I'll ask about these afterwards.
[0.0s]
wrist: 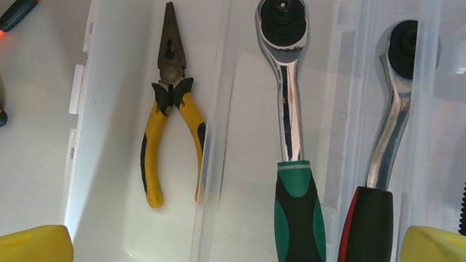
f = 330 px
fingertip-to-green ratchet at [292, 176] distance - 2.9 inches
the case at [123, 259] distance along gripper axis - 4.6 inches
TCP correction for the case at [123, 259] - Left: 3.5 inches, down: 5.5 inches
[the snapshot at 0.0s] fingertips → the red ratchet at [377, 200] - 3.6 inches
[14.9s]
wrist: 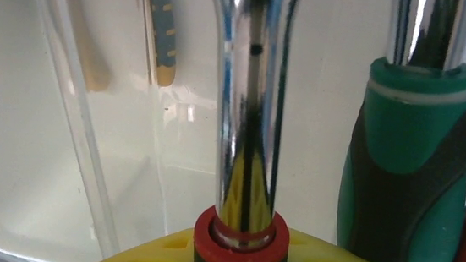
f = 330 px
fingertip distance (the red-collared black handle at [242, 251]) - 1.3 inches
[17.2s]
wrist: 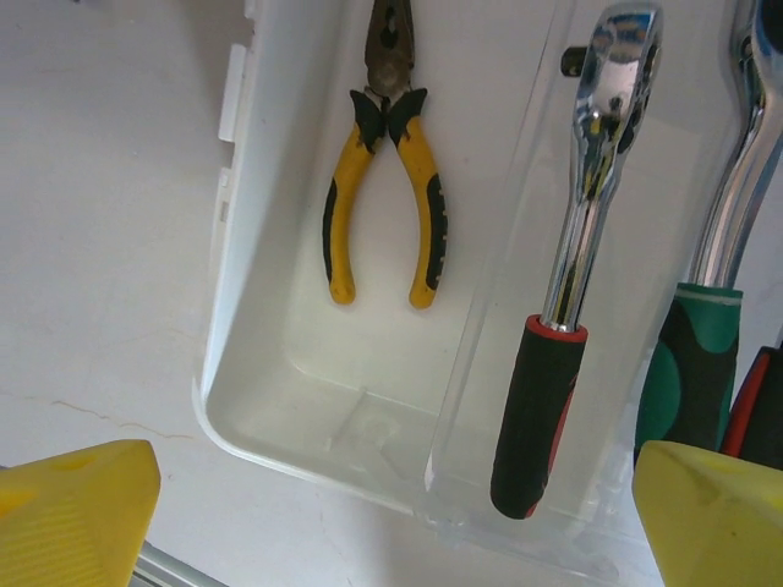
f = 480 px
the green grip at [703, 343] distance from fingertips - 3.7 inches
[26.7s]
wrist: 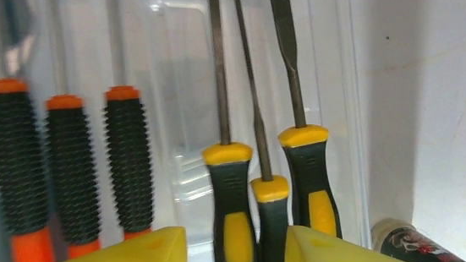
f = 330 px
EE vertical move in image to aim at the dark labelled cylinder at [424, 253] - Down
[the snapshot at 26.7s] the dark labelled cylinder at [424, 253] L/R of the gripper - Right
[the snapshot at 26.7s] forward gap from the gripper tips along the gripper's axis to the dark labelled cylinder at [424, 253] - 3.3 inches
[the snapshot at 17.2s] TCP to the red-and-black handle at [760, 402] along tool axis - 1.4 inches
